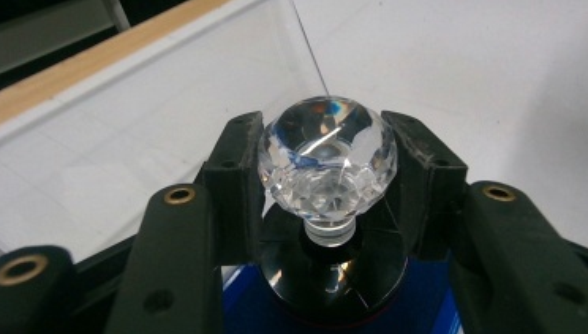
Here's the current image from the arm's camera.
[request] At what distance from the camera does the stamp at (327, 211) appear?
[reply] 8.4cm
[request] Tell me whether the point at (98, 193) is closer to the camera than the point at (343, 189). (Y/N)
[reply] N
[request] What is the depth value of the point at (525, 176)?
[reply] 17.9cm
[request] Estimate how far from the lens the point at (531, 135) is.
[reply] 20.0cm
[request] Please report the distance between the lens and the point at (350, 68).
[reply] 27.0cm
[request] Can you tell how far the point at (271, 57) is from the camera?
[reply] 29.2cm
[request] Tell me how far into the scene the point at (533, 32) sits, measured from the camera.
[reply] 28.7cm
